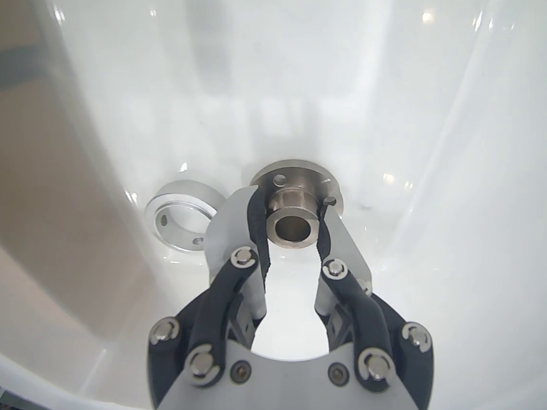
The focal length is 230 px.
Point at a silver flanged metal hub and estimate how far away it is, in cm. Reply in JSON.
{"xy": [297, 186], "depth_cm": 12.1}
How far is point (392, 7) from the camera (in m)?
0.080
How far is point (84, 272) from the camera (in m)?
0.112
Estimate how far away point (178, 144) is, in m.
0.113
